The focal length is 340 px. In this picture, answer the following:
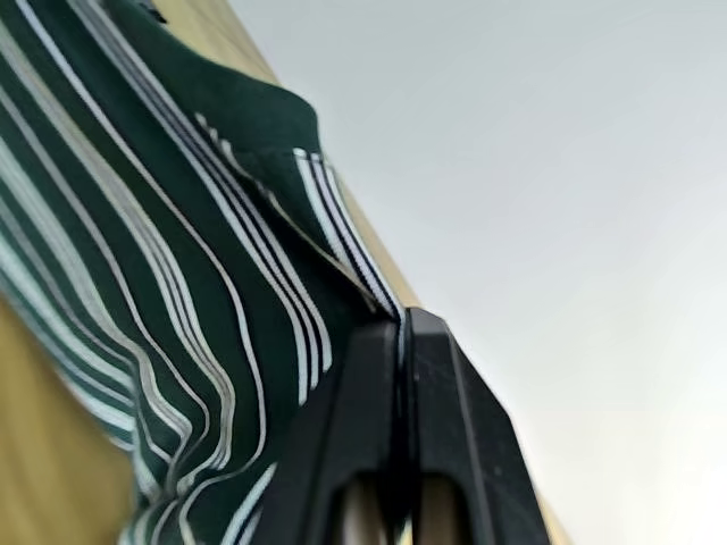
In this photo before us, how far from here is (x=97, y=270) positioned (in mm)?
181

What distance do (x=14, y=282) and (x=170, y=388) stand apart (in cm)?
9.1

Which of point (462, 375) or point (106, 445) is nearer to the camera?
point (462, 375)

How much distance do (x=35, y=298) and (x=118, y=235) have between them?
50 mm

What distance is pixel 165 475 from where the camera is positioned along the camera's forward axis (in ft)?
0.602

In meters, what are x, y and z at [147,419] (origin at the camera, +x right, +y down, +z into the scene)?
(-0.121, 0.068, 0.185)

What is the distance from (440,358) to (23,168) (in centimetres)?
22.7

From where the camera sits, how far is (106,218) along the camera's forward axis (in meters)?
0.179

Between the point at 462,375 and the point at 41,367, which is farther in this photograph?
the point at 41,367

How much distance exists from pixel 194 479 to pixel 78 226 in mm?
145

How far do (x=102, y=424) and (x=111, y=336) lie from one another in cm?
4.5

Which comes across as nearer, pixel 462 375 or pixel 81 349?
pixel 462 375

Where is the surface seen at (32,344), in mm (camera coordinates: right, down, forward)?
(-167, 26, 168)

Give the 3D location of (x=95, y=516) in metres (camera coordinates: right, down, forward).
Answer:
(-0.132, 0.107, 0.163)

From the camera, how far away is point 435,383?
0.207 feet

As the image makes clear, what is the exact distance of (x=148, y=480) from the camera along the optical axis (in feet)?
0.594

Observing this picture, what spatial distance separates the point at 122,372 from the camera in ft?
0.605

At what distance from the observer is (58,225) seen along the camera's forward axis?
0.176 metres

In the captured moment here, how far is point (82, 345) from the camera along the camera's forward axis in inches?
7.08

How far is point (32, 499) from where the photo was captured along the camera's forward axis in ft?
0.482

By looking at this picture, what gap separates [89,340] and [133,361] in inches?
0.95
